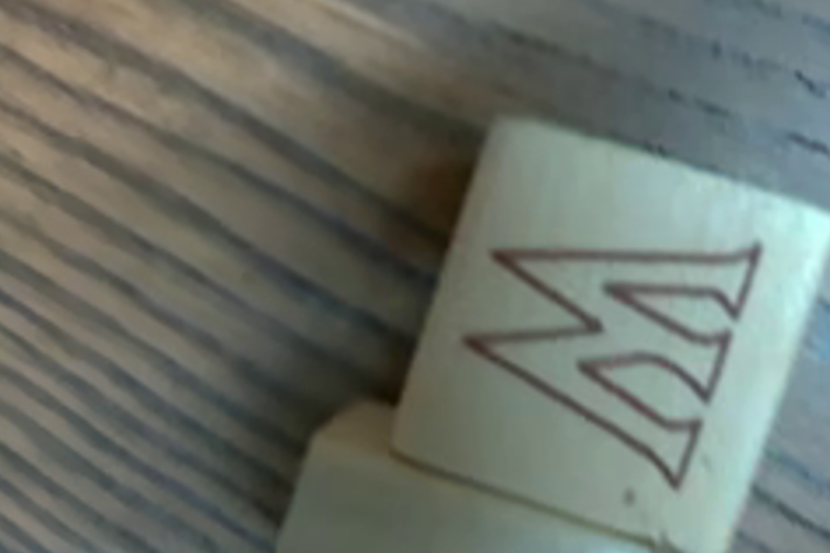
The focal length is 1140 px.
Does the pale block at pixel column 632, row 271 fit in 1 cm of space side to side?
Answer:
no
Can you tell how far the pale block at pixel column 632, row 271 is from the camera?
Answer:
roughly 9.2 cm
